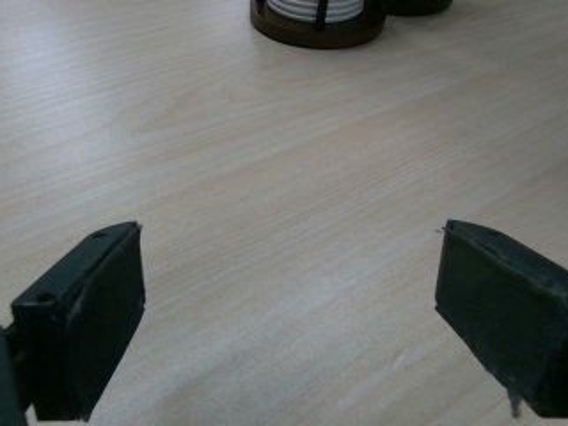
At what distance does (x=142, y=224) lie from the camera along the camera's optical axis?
0.16 m

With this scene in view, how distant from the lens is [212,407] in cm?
11.7

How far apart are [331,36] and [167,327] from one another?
22.9 cm

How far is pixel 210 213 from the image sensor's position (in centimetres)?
16.9

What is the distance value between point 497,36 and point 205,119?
0.25 m

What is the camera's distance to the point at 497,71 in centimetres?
27.4

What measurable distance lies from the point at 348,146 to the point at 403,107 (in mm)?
55

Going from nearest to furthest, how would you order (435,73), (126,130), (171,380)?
1. (171,380)
2. (126,130)
3. (435,73)

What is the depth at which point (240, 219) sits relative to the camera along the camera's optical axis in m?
0.17

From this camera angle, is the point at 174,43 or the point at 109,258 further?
the point at 174,43

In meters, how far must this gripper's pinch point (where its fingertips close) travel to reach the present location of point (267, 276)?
0.04

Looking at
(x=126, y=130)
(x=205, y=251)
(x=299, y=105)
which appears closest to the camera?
(x=205, y=251)

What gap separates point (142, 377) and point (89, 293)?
0.212 ft

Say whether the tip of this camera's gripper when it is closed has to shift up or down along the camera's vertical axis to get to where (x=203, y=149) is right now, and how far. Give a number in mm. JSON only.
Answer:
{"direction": "up", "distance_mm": 40}

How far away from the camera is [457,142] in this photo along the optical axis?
217 mm

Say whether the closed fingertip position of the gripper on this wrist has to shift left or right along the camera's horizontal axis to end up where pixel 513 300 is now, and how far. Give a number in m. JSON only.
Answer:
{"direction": "right", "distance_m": 0.039}

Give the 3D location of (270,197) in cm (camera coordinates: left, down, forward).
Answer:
(0.7, -0.7, 17.8)

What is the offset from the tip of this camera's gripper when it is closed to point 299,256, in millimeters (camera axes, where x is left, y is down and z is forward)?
(-3, 10, 44)

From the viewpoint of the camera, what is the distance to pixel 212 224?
0.541 feet

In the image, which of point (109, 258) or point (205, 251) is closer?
point (109, 258)

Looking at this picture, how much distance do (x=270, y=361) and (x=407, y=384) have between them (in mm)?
45

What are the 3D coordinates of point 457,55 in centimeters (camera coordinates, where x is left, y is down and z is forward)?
(-12.5, -11.4, 28.7)

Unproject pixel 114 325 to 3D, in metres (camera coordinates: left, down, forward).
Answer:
(0.036, 0.024, 0.079)

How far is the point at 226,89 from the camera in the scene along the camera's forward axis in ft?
0.78

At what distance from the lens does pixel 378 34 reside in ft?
0.98

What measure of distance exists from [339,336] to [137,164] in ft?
0.41
